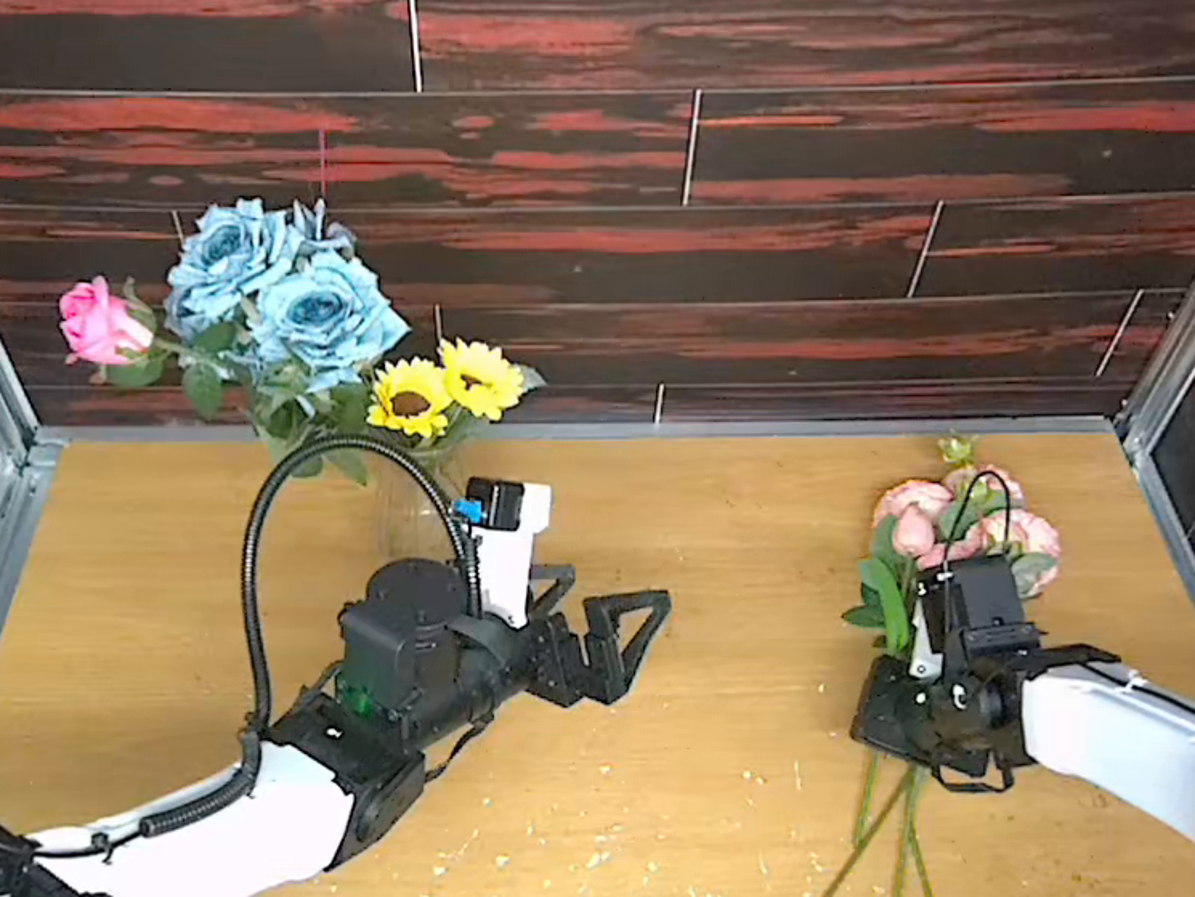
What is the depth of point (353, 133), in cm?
97.6
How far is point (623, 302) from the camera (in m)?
1.121
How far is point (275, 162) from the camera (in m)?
0.998
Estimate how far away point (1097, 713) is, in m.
0.628
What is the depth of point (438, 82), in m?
0.942
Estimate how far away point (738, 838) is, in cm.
94.4
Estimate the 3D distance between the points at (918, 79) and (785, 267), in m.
0.202
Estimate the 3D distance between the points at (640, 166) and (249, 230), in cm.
37.6
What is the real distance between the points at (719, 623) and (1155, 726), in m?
0.506
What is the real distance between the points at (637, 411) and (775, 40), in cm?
41.4
